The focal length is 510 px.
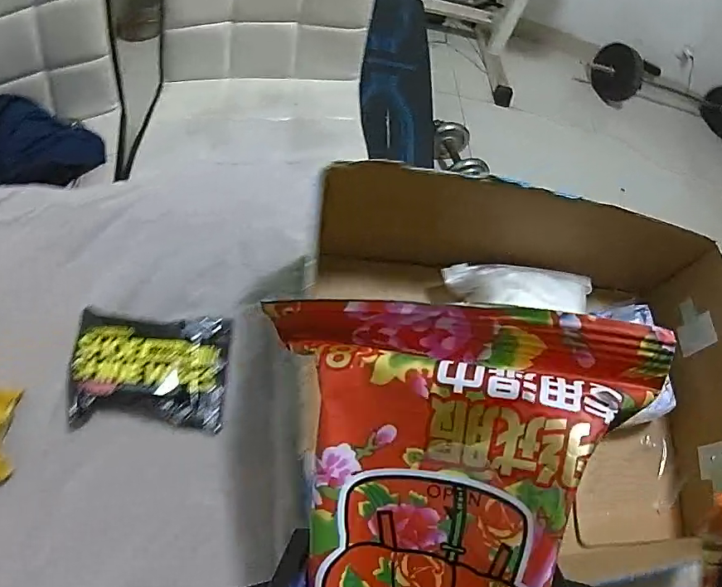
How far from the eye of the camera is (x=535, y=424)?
0.287 ft

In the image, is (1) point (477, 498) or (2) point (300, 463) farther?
(2) point (300, 463)

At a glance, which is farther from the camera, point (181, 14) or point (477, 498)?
point (181, 14)

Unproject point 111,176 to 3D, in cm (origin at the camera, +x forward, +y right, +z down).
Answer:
(80.4, -43.3, -22.3)

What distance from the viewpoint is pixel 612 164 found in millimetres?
1787

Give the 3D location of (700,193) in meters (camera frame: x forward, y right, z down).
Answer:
(1.888, 1.466, -0.529)

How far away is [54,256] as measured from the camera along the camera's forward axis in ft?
1.225

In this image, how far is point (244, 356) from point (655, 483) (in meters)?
0.355

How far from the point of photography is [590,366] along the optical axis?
91mm

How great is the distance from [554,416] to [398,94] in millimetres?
1492

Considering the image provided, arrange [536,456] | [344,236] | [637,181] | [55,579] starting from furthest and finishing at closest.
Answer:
[637,181]
[344,236]
[55,579]
[536,456]

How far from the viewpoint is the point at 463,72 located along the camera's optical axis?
6.072ft

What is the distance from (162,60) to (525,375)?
1.029 m

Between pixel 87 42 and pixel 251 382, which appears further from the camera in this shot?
pixel 87 42

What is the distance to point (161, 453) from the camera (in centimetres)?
31.8

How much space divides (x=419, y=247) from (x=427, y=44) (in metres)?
1.422

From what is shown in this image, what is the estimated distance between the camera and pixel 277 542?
0.987 feet

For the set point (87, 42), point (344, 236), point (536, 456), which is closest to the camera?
point (536, 456)

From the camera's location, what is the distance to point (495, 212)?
0.357 metres

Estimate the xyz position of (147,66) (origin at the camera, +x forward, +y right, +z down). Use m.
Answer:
(0.962, -0.462, -0.511)

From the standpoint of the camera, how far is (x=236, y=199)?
1.376ft

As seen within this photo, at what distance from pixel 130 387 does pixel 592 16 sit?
246.5 centimetres

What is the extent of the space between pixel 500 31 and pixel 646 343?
2097mm
